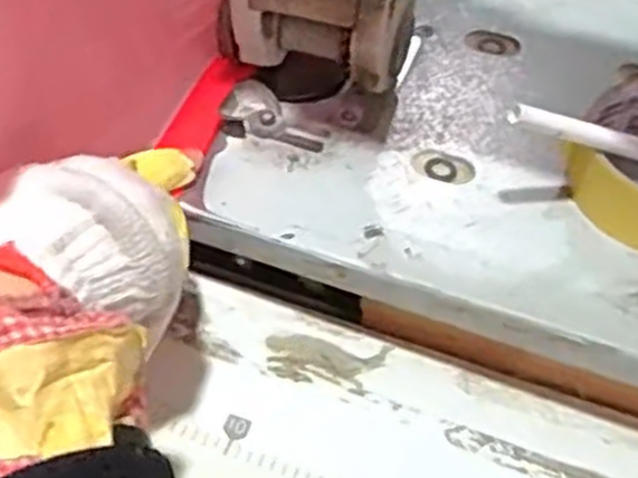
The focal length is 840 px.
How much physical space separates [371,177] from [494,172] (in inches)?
2.19

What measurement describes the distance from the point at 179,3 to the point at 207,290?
6.91 inches

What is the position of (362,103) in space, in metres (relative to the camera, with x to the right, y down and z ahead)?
(0.021, -0.067, 0.417)

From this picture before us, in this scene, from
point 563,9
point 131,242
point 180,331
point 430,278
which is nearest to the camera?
point 131,242

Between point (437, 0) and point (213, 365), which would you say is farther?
point (437, 0)

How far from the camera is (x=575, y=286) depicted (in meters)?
0.35

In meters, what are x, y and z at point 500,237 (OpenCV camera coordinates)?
(0.075, -0.001, 0.366)

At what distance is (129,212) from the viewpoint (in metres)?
0.28

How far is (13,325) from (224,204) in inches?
6.44

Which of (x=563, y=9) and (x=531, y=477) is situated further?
(x=563, y=9)

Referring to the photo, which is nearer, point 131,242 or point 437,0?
point 131,242

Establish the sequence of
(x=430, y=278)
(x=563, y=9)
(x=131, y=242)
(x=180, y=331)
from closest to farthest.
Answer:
(x=131, y=242) < (x=430, y=278) < (x=180, y=331) < (x=563, y=9)

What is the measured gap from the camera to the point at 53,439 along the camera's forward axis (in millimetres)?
214

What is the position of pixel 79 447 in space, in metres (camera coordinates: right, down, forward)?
(-0.063, 0.055, 0.217)

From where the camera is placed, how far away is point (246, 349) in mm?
385

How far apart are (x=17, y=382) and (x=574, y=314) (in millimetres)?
220

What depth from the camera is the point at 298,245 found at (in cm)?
35.9

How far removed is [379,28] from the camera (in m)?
0.36

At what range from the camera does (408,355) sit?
1.278ft

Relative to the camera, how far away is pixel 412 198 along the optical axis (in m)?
0.38

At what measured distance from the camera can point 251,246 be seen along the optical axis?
0.37m

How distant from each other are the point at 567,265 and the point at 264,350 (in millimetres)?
134

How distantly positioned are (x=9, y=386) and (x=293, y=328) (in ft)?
0.64
